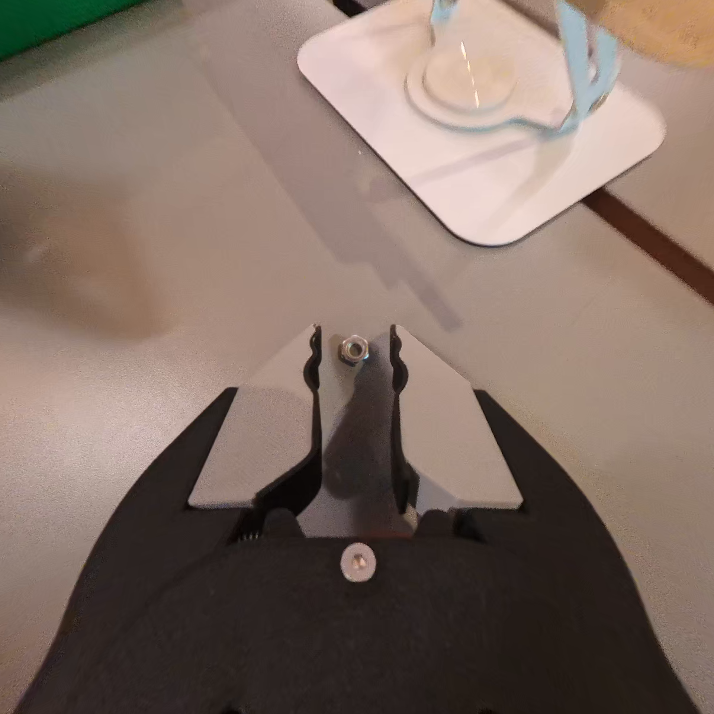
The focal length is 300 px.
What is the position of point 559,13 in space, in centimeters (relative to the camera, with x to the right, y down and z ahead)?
(7.7, -13.1, 11.4)

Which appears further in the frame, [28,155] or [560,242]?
[28,155]

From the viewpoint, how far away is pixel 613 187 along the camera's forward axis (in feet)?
0.61

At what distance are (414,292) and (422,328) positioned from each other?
0.073 feet

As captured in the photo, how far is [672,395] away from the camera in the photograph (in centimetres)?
14.8

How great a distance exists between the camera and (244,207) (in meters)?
0.19

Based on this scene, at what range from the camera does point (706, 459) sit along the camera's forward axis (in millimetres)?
139

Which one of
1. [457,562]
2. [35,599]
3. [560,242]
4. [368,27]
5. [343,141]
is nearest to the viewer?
[457,562]

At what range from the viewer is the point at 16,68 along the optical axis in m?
0.24

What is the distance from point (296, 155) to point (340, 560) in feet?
0.76

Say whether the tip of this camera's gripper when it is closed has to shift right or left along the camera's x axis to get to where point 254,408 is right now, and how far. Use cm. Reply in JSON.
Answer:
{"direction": "left", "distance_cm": 2.9}

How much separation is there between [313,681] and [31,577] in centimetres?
17.9

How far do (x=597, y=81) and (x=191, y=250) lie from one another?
0.24 meters

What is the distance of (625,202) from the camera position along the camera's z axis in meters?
0.18

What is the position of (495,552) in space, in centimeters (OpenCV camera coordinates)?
(2.4, 3.3, 5.1)

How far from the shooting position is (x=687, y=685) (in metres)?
0.12

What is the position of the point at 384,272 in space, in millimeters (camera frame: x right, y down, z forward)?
(16, -49, 174)

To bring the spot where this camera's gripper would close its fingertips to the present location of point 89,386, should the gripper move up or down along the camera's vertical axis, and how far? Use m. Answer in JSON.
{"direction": "down", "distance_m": 0.030}

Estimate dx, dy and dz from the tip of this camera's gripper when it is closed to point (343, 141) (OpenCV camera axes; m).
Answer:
(-0.009, -0.133, 0.053)

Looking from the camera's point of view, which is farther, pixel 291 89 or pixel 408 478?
pixel 291 89

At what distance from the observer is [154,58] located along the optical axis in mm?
236

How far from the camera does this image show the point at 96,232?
0.617 ft

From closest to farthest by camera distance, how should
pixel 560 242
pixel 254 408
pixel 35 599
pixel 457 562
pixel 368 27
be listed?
pixel 457 562 < pixel 254 408 < pixel 35 599 < pixel 560 242 < pixel 368 27

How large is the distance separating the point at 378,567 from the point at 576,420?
0.14 m

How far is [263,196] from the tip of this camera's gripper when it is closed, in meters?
0.11

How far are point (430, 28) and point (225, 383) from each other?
1.001 ft
